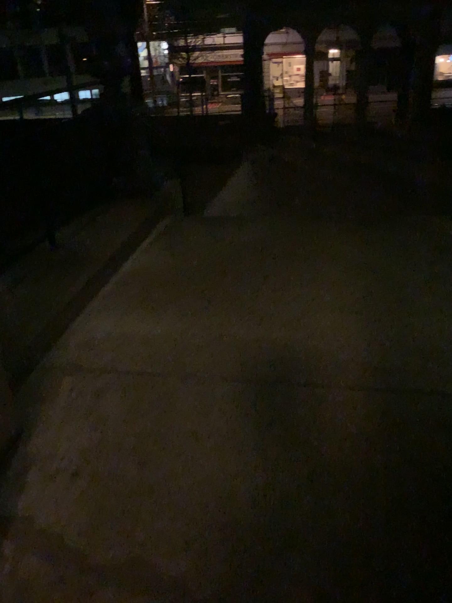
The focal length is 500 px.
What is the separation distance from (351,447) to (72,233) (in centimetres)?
271

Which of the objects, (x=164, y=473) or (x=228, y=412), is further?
(x=228, y=412)

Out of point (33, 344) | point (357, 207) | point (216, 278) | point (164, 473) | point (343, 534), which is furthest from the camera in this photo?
point (357, 207)

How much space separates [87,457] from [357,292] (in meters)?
1.89

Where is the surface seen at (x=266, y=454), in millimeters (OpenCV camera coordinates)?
(160, 622, 1955)

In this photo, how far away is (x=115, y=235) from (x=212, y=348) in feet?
5.22

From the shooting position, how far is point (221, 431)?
2.09 metres

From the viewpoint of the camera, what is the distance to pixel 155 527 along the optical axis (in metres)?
1.69

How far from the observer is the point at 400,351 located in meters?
2.52

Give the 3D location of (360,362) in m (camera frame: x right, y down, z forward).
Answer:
(0.66, 0.33, 2.45)

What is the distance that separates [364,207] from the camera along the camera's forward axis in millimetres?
4648

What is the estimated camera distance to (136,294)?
3240 millimetres

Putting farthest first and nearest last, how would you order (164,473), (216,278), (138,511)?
(216,278), (164,473), (138,511)

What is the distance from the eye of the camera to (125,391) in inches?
93.1

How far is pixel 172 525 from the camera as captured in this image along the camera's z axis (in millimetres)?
1697

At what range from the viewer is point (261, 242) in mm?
3955

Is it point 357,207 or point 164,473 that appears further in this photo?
point 357,207

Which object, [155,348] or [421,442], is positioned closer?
[421,442]

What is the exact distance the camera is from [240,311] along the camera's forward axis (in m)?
2.99

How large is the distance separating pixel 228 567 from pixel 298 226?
313cm

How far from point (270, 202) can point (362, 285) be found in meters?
2.00

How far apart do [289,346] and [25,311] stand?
4.64 ft

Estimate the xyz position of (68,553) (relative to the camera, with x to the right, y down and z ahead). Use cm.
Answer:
(-51, 84, 162)
